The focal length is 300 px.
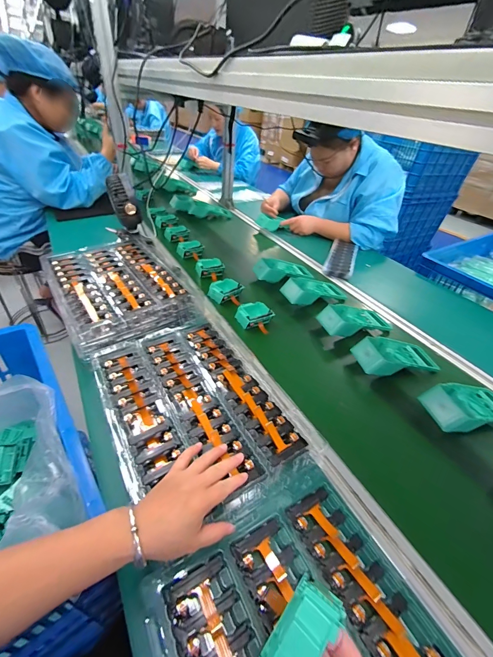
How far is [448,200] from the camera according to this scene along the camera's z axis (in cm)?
223.0

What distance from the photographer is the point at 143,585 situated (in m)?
0.339

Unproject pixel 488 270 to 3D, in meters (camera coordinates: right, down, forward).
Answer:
(1.038, -0.251, 1.270)

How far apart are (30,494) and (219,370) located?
0.341 meters

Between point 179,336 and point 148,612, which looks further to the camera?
point 179,336

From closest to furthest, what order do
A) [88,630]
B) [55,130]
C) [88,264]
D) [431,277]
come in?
[88,630], [88,264], [431,277], [55,130]

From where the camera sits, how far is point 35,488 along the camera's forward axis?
45.4 centimetres

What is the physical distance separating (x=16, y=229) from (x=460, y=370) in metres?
1.662

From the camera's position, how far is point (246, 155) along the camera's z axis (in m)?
1.968

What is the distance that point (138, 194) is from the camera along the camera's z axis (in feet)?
4.600

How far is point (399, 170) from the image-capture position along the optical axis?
121.4 cm

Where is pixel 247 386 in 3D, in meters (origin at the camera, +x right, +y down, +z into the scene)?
(0.002, 0.105, 0.533)

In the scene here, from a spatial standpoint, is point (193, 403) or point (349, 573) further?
point (193, 403)

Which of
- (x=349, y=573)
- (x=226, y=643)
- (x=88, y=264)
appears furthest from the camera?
(x=88, y=264)

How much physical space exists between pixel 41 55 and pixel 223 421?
1557mm

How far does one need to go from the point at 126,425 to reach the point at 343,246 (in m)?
1.011

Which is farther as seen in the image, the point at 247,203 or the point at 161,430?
the point at 247,203

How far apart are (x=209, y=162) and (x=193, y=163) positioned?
0.128 m

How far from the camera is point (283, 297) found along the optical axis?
84.4cm

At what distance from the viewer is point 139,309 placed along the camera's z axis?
2.072 feet

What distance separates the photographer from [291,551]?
36.7 centimetres

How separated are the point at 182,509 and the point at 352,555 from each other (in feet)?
0.708

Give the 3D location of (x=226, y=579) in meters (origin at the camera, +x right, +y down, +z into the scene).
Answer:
(-0.023, 0.291, 0.343)
